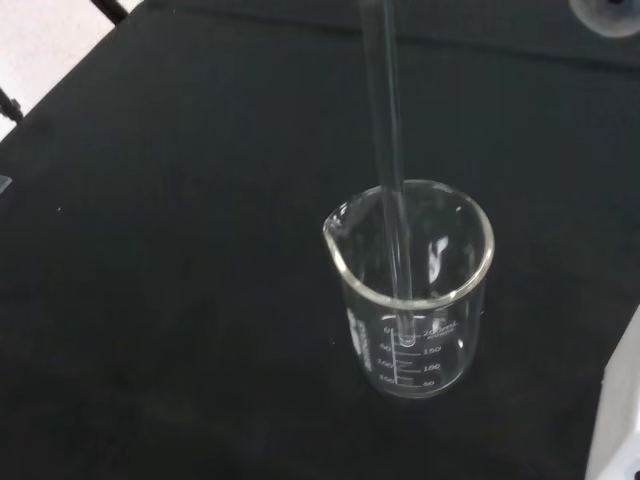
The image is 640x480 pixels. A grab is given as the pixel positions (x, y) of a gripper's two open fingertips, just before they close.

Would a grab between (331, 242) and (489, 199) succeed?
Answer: No

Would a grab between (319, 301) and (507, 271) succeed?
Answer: Yes

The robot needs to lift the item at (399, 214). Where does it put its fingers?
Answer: [[309, 279], [509, 273]]

